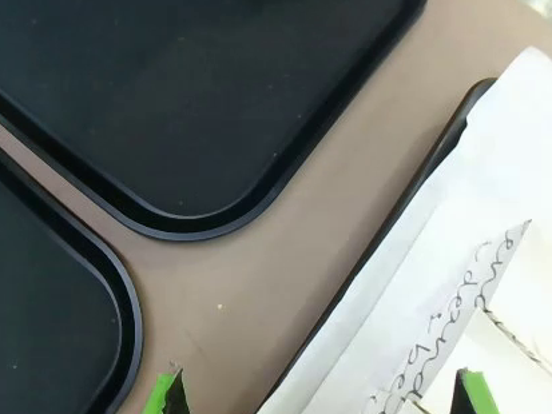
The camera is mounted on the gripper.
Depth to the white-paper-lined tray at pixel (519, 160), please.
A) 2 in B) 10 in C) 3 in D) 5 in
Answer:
B)
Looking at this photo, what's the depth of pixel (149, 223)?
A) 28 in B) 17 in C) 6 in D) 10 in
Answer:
D)
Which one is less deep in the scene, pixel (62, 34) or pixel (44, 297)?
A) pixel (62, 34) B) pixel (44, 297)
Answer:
B)
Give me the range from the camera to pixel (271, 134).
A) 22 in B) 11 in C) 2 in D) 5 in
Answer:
B)
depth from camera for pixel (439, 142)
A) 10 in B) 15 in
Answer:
A)
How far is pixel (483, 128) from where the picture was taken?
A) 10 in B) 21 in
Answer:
A)
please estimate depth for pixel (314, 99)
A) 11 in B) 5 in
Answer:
A)
